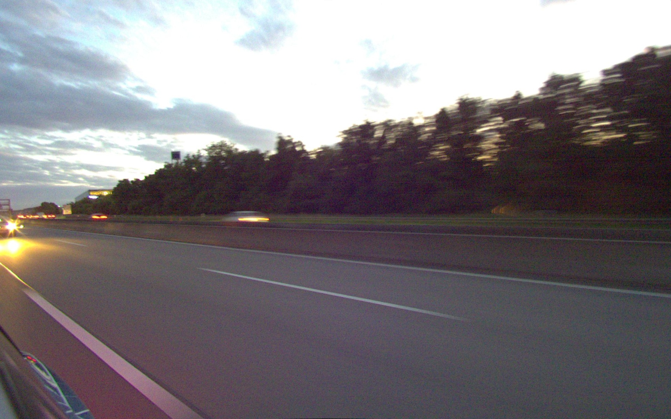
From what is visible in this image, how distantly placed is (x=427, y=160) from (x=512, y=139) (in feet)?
28.6

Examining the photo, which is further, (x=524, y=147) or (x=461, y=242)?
(x=524, y=147)

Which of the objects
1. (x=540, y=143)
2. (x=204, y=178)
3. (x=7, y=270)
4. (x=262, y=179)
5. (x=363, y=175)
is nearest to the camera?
(x=7, y=270)

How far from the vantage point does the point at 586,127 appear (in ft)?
104

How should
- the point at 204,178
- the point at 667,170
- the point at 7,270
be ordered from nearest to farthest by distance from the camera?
the point at 7,270, the point at 667,170, the point at 204,178

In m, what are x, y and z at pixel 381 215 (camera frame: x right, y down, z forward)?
(5.77, 0.85, 39.46)

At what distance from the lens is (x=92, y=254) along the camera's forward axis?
13.5 metres

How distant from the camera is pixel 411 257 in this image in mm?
9731

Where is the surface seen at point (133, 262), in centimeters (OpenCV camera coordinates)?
(-619, 165, 1095)

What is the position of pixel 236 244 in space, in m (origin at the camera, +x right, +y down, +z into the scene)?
(-4.11, 1.55, 15.36)

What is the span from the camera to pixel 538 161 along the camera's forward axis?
30806 millimetres

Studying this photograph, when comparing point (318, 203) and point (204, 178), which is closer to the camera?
point (318, 203)

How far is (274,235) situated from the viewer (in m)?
13.9

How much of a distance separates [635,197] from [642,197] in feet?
1.98

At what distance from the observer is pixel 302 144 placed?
2292 inches

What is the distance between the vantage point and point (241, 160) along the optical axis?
68.0 metres

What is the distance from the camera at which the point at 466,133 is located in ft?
119

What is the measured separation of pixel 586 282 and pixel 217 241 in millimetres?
14224

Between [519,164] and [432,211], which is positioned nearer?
[519,164]

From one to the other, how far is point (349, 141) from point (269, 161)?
17.0 metres

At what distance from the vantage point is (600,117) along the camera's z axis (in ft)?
96.1

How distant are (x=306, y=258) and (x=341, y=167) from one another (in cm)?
3755

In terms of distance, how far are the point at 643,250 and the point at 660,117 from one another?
25218mm
